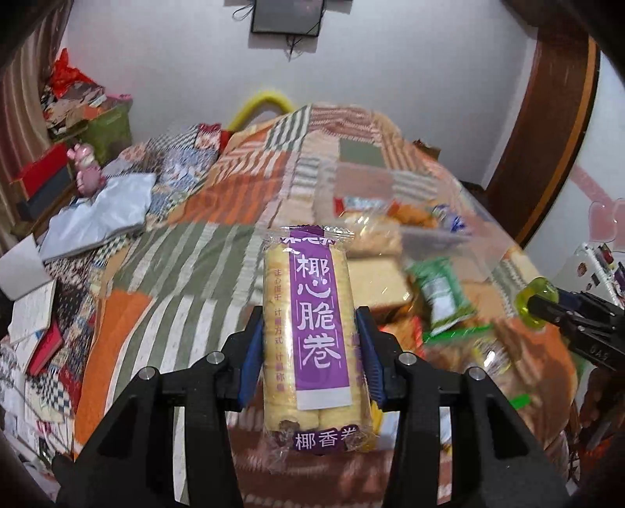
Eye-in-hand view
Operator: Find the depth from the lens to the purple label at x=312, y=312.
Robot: Approx. 10.0 cm
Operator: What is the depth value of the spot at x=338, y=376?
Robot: Approx. 8.4 cm
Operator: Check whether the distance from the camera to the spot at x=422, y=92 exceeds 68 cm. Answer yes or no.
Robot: Yes
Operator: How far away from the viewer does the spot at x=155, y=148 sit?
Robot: Approx. 75.3 cm
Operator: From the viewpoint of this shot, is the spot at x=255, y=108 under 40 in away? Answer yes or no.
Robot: No
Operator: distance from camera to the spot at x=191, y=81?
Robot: Approx. 108.3 cm
